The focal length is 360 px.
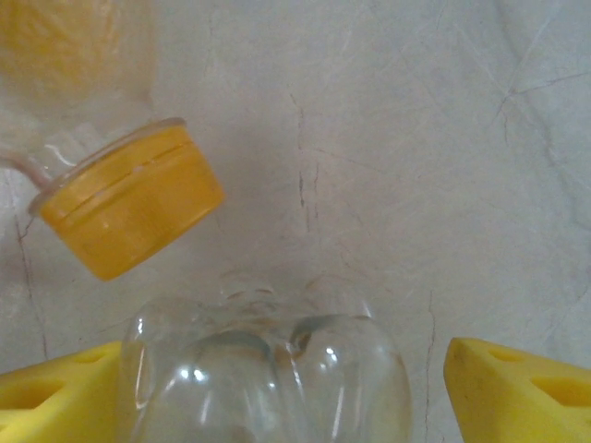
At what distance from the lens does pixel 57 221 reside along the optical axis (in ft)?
0.201

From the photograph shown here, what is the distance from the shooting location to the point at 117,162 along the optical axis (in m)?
0.061

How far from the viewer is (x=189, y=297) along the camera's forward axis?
10.8 centimetres

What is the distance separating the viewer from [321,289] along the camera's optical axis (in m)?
0.113

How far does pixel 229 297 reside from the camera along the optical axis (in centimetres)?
10.9

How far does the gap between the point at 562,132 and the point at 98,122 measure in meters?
0.139

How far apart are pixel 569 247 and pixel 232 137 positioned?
11.6 centimetres

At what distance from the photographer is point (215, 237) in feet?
0.348

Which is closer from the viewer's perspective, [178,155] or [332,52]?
[178,155]

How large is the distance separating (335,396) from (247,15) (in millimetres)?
101

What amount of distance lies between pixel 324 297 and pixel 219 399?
0.156 ft

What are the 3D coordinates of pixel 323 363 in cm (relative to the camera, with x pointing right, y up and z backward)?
(0.8, -3.3, -8.6)

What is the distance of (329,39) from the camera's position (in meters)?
0.101

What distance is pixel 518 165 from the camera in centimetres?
11.4

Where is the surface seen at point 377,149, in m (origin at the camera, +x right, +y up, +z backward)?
(0.026, 0.022, -0.107)

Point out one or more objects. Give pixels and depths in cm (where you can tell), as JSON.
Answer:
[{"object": "clear bottle", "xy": [268, 378]}, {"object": "orange cap", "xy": [129, 198], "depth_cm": 6.1}]

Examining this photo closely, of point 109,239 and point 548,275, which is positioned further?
point 548,275

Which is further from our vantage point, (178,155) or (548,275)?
(548,275)
